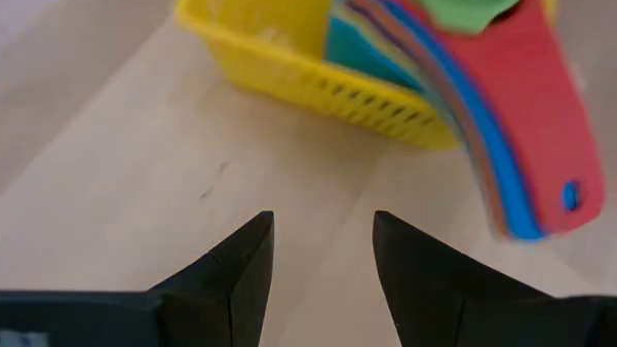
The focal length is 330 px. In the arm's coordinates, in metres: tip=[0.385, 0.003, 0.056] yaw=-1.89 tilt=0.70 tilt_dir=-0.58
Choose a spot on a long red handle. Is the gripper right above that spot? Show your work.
Long red handle: at (545, 100)
Where the gripper would land: (286, 242)
Error right in the picture ~ 0.085 m
Error up in the picture ~ 0.047 m
Picture right, in the arm's axes = (cos(yaw), sin(yaw)) = (cos(-1.89), sin(-1.89)) = (-0.314, -0.949)
Picture up, in the arm's axes = (-sin(yaw), cos(yaw)) = (0.949, -0.314)
Move = error right * picture right + error up * picture up = 0.085 * (-0.314, -0.949) + 0.047 * (0.949, -0.314) = (0.018, -0.095) m
Goal = tip + move = (0.385, 0.003) + (0.018, -0.095) = (0.403, -0.092) m
Distance to move = sqrt(0.018**2 + (-0.095)**2) = 0.097 m
Lined up (within 0.02 m)? 0.097 >= 0.02, so no
